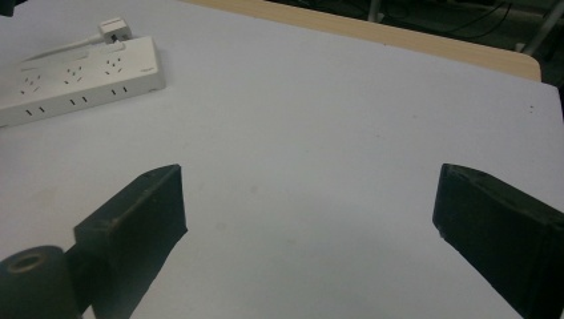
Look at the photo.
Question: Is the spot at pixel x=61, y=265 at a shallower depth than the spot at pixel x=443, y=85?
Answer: yes

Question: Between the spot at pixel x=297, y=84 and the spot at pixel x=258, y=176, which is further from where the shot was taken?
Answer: the spot at pixel x=297, y=84

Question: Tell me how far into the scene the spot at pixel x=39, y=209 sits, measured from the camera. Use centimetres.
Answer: 25.0 cm

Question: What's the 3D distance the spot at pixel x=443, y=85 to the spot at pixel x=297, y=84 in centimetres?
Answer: 16.9 cm

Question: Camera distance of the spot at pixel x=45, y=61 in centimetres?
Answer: 34.9 cm

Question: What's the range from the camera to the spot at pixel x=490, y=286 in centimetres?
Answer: 20.0 cm

